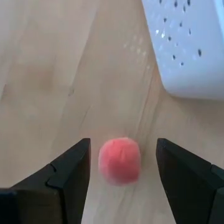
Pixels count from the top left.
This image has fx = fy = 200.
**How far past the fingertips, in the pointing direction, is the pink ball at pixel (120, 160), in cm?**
Around 1.9 cm to go.

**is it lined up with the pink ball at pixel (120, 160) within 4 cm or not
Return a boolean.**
True

